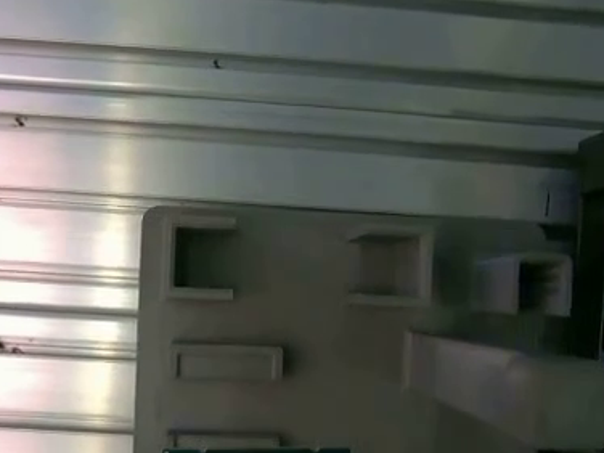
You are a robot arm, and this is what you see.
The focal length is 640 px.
**The surface at (212,87) is how far from the surface at (400,151)? A rough figure will do.**
around 0.11 metres

**Work out how far the surface at (8,179) is from the surface at (322,76). A rough figure will do.**
around 0.18 metres

**From where this photo was taken, how far away is the surface at (322,76)? A rough figure will do.**
around 0.36 metres

**Depth to the surface at (588,450), please. A rough figure will do.**
around 0.21 metres

**In this picture, how far from the camera is the surface at (338,65)? A rough figure will do.**
around 0.36 metres

**Need depth of the surface at (212,87) from the camera. A rough figure will do.**
around 0.35 metres

